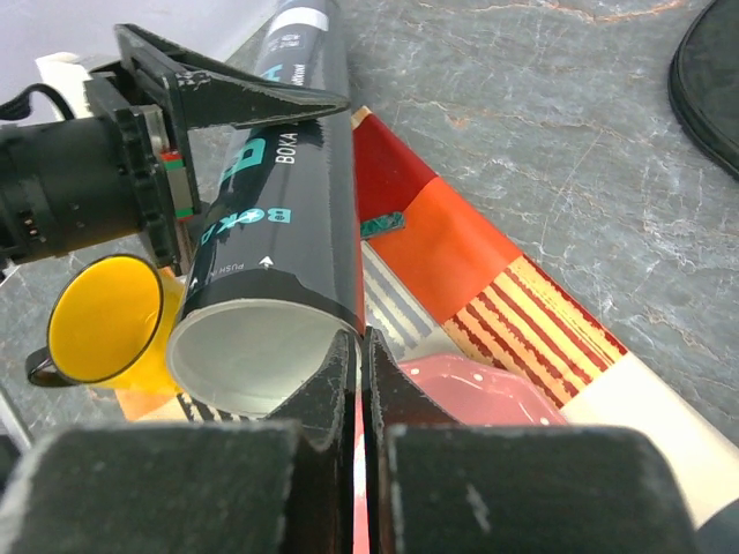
So how far away from us is the spot at (239, 24) in this picture? Answer in a sentence. Answer: It's 51.7 centimetres away.
So how far away from us is the spot at (199, 170) in this picture? Answer in a sentence. Answer: It's 43.5 centimetres away.
So how far away from us is the spot at (137, 319) in this picture? Answer in a sentence. Answer: It's 35.4 centimetres away.
